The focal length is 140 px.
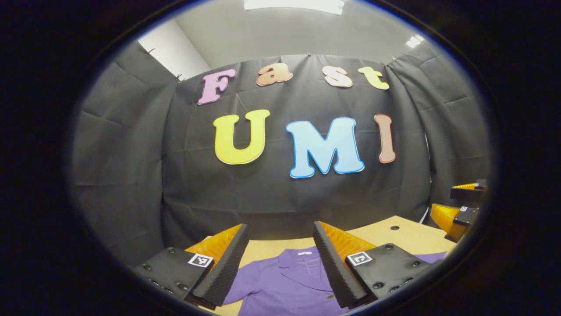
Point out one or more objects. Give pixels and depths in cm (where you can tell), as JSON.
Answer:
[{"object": "black cloth wall", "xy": [280, 184], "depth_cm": 68.1}, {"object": "purple collared shirt", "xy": [285, 281]}, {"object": "wooden table", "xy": [394, 239]}]

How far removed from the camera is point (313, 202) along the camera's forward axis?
0.65 metres

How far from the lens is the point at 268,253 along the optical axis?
0.50m

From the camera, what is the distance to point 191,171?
2.473ft

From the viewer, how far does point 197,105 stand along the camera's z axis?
0.84 metres

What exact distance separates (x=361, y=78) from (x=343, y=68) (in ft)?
0.50

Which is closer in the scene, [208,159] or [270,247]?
[270,247]

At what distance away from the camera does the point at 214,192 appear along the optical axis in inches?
28.07

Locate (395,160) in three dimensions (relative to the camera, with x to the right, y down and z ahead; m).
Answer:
(0.679, -0.006, 0.621)

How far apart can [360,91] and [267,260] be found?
3.715ft

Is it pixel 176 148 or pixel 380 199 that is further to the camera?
pixel 176 148

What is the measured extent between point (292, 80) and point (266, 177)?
712 mm

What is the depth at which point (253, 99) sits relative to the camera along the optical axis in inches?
31.65

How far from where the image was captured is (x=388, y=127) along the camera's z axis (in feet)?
2.06

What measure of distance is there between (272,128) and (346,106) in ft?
1.47

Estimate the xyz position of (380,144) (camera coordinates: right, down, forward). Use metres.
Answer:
(0.559, -0.109, 0.636)

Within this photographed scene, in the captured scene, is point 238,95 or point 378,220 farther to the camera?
point 238,95

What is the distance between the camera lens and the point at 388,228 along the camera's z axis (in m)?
0.50
